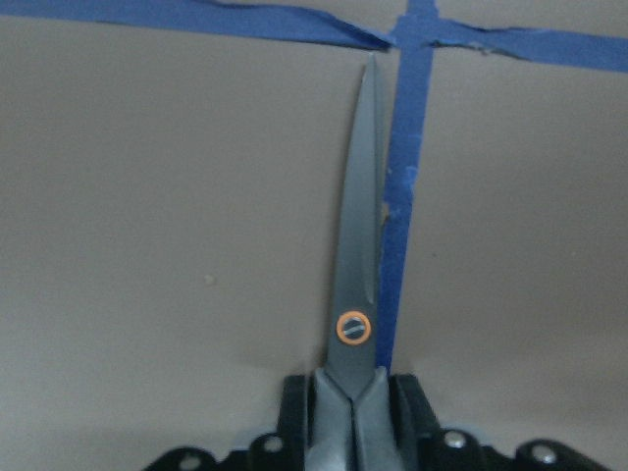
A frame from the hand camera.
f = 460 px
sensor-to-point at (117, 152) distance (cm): 14.0
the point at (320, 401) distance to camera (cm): 14.3
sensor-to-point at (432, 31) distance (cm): 13.7
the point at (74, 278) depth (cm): 14.5
